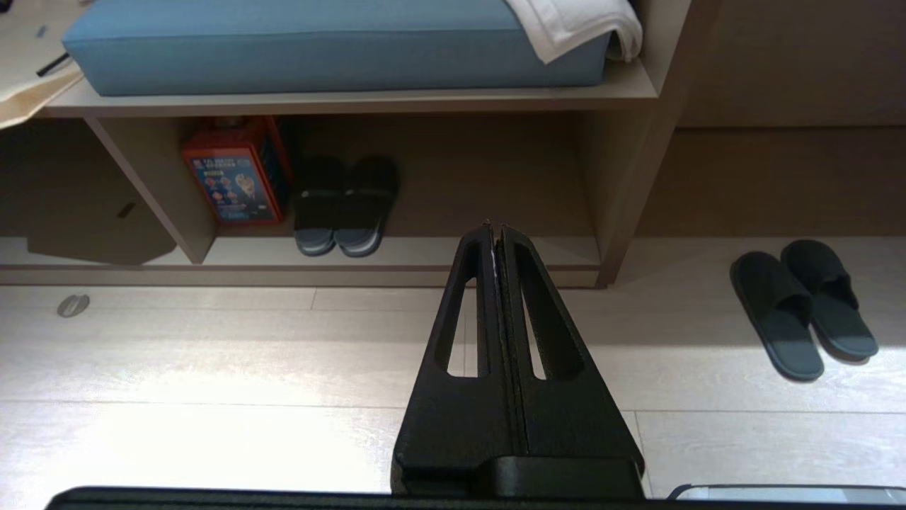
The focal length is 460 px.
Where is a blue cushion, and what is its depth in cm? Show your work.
Location: (152, 47)
Endpoints: (66, 47), (605, 47)
Apparent span = 605 - 66 = 539 px
Physical span ~ 69.6 cm
Depth = focal length * physical span / apparent span = 460 * 69.6 / 539 = 59.4 cm
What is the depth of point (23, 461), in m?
0.745
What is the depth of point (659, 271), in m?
0.946
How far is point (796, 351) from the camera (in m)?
0.810
